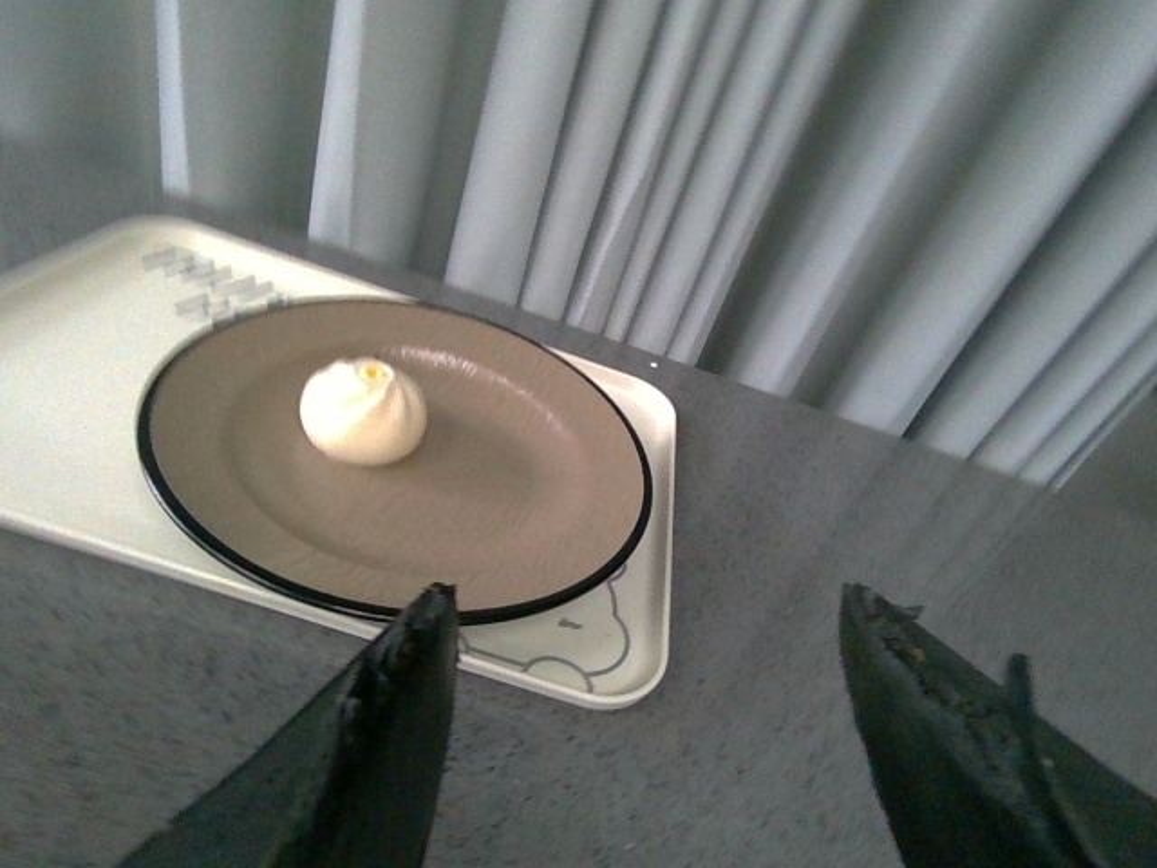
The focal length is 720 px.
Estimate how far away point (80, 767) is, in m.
0.226
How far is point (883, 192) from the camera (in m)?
0.475
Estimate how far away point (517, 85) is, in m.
0.454
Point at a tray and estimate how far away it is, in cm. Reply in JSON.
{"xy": [98, 311], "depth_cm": 41.3}
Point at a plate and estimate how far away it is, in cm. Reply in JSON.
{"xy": [519, 501], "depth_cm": 36.0}
